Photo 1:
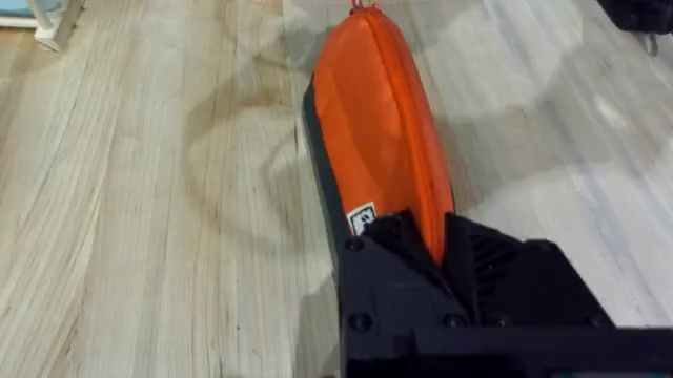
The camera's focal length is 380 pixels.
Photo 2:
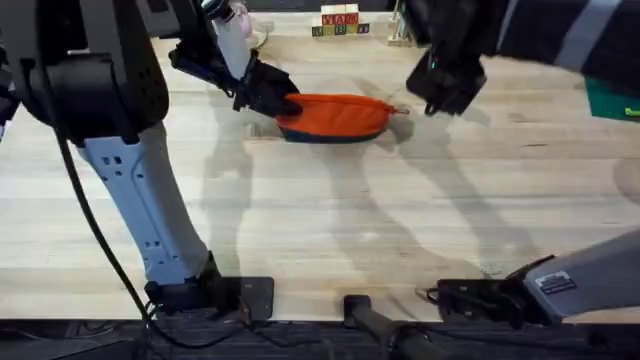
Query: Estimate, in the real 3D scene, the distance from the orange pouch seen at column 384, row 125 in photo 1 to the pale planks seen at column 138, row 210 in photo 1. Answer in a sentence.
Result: Measured point to point, the orange pouch seen at column 384, row 125 in photo 1 and the pale planks seen at column 138, row 210 in photo 1 are 17.8 cm apart.
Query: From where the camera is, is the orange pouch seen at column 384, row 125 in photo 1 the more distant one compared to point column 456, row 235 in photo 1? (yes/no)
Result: yes
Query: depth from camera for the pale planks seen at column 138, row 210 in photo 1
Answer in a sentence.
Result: The camera is separated from the pale planks seen at column 138, row 210 in photo 1 by 26.3 cm.
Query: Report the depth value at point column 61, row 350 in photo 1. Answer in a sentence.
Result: Point column 61, row 350 in photo 1 has a depth from the camera of 21.6 cm.
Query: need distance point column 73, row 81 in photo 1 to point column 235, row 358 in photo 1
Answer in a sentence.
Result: Measured point to point, point column 73, row 81 in photo 1 and point column 235, row 358 in photo 1 are 25.8 cm apart.
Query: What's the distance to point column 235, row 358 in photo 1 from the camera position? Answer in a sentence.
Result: The depth of point column 235, row 358 in photo 1 is 22.4 cm.
